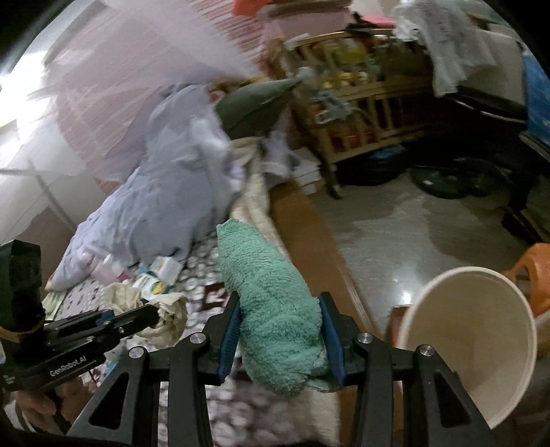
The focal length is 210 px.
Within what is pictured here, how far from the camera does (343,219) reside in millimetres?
962

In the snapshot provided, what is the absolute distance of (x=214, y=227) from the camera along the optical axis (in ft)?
1.368

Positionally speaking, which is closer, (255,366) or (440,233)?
(255,366)

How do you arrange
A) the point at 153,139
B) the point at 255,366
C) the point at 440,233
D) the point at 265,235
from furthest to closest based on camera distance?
the point at 440,233 > the point at 153,139 > the point at 265,235 > the point at 255,366

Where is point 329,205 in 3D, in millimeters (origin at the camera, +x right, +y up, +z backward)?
(272, 199, -1068)

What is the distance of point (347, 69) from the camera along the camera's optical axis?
0.655 meters

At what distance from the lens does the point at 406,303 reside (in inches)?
23.20

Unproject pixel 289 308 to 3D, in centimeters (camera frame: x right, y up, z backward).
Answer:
(0.6, -3.0, -9.6)

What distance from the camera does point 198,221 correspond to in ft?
1.237

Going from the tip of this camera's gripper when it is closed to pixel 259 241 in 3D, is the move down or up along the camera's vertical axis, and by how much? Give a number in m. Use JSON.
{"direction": "up", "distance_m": 0.038}

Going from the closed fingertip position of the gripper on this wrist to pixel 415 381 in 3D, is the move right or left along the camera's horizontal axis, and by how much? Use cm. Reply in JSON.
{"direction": "right", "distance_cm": 4.7}

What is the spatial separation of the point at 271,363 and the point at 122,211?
0.573 meters

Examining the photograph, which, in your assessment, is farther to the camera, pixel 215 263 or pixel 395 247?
pixel 395 247

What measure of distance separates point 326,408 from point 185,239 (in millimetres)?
377

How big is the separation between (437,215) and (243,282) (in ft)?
3.245

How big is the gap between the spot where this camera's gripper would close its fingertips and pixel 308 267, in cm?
15.8

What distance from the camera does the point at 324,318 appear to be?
9.5 cm

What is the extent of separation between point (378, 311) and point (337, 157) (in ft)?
2.377

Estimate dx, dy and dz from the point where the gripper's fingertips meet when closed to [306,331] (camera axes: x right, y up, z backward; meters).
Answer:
(0.012, -0.002, 0.041)

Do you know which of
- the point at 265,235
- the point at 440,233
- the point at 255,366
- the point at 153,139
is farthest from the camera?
the point at 440,233

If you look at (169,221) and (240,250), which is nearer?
(240,250)

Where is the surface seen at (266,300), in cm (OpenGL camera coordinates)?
(-0.5, -2.7, -9.8)

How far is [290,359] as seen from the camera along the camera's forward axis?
0.082m

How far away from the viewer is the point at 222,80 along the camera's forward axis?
0.380m

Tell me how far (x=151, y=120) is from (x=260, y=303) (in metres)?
0.480

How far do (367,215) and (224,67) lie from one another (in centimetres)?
83.1

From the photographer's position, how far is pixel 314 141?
100.7 cm
